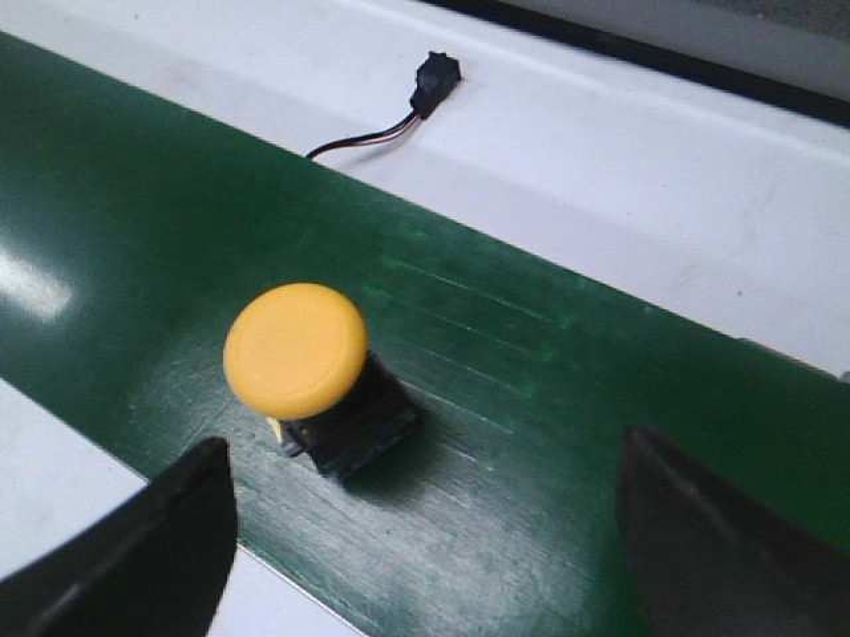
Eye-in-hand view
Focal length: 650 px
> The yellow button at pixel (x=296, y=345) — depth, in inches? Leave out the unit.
6.7
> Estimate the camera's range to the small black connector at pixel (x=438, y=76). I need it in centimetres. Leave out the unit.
38.4
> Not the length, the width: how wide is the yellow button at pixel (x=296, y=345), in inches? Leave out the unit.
1.5
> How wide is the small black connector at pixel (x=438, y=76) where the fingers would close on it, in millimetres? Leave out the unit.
22
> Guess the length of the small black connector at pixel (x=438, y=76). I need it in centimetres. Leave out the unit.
3.9
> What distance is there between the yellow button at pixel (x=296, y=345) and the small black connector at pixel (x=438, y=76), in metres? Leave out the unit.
0.260
